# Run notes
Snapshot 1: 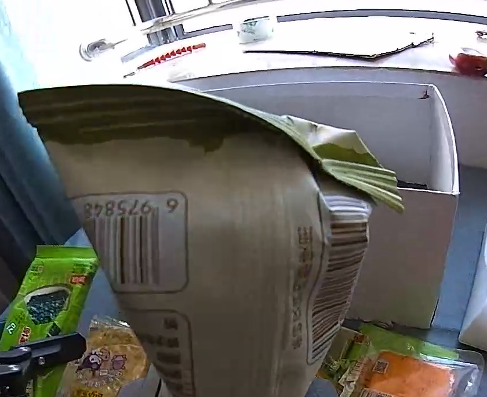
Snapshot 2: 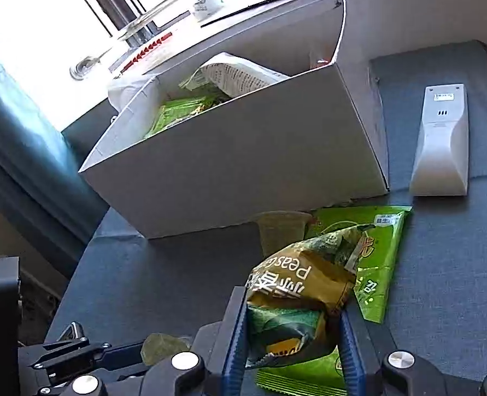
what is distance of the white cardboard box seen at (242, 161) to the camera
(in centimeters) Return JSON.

{"answer_cm": 26.0}

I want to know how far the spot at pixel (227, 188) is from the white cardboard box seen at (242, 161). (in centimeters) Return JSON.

{"answer_cm": 3.8}

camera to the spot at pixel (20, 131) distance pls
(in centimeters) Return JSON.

{"answer_cm": 62.7}

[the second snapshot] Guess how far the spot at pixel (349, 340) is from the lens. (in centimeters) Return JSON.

{"answer_cm": 8.2}

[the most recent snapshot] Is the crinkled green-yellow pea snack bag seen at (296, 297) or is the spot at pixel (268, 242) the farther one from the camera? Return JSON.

{"answer": "spot at pixel (268, 242)"}

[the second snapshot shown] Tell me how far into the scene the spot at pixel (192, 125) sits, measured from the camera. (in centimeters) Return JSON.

{"answer_cm": 24.5}

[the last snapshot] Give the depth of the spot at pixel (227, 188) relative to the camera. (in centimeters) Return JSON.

{"answer_cm": 28.9}

